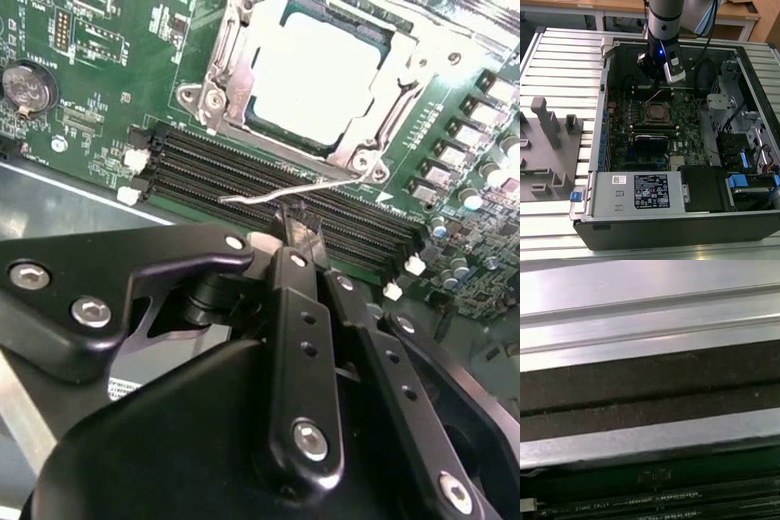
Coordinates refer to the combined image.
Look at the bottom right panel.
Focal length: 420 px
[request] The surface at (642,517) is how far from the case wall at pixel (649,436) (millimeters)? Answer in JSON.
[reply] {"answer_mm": 150}
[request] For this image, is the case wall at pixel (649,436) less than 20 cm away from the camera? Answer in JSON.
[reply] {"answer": true}
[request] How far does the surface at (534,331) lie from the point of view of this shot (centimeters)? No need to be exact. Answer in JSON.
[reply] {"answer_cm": 27}
